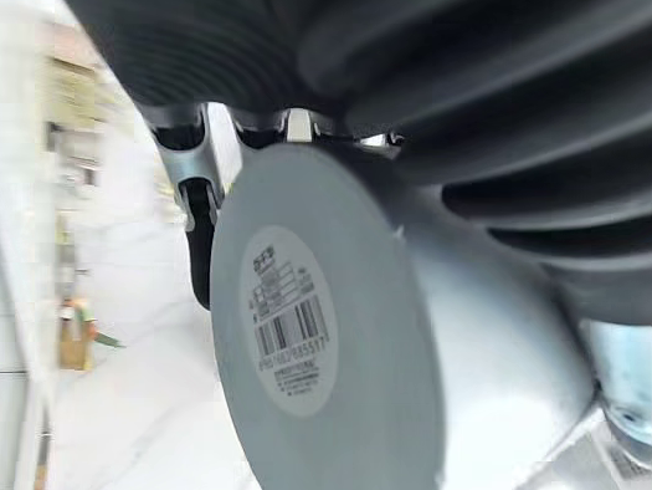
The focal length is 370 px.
**What is the distance between the camera and pixel column 337, row 406? Use inches. Tell me briefly.**
Somewhere near 3.2 inches.

**What's the depth of pixel column 252, row 45 in this frame? Use inches. Tell me briefly.**
About 2.7 inches.

**Which is farther from the spot the photo was taken from, pixel column 314, row 358 or pixel column 559, row 258? Tell me briefly.**
Farther: pixel column 314, row 358

**How far from the camera would you say pixel column 389, row 406 is? Use inches. Tell me briefly.**
2.8 inches or so.

**depth from camera for pixel column 334, row 350
Use inches. Answer in a sentence.**
Pixel column 334, row 350 sits about 3.2 inches away.

**How far away does pixel column 249, row 246 sit from the point where this was shot? Use inches. Answer in a sentence.**
I'd estimate 4.1 inches.

